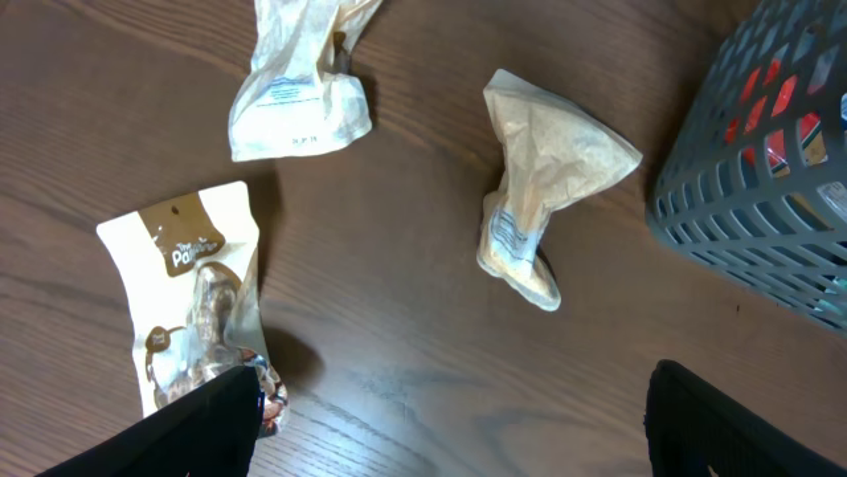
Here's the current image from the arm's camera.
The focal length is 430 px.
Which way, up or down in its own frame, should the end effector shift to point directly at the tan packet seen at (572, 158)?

down

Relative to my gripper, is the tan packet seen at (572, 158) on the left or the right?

right

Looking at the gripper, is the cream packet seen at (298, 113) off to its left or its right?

left

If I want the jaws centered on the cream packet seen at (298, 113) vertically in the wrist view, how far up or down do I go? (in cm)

up 0.8cm

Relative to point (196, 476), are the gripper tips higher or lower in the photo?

higher

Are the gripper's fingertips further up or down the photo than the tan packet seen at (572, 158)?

down

